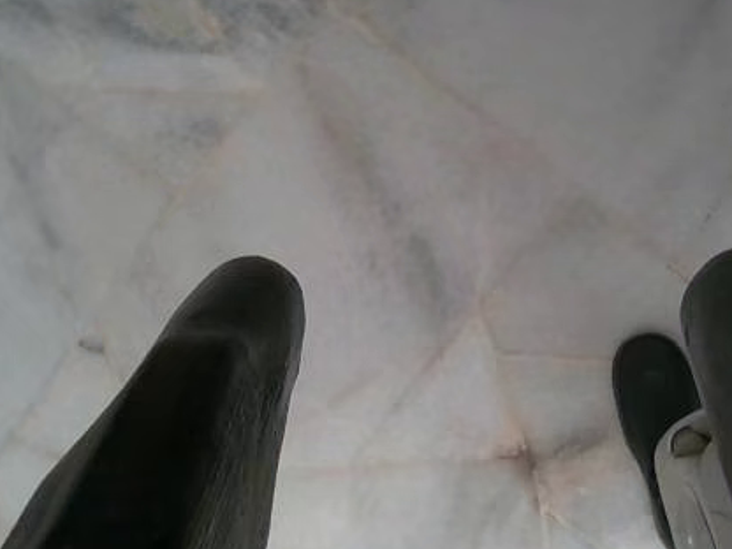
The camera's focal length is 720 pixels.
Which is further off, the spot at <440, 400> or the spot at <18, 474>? The spot at <18, 474> is deeper.
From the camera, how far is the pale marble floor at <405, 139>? It's 63.1cm away.
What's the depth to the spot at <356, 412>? That's 65.2cm.
